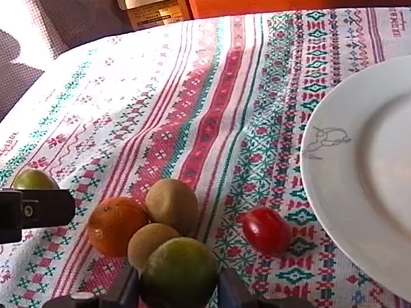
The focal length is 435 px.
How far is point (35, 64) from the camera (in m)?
0.582
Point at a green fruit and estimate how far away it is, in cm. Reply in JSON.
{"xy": [178, 278], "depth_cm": 13.5}
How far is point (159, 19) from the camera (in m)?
0.586
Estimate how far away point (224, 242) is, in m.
0.216
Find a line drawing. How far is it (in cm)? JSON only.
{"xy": [326, 139], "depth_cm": 22.8}
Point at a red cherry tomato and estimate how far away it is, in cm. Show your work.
Position in the image: (264, 230)
Opposite edges: (247, 212), (286, 251)
Span in pixels = sqrt((286 - 247)**2 + (251 - 212)**2) = 55 px
True span ~ 2.6 cm
Depth = focal length * true span / span in pixels = 435 * 2.6 / 55 = 20.6 cm
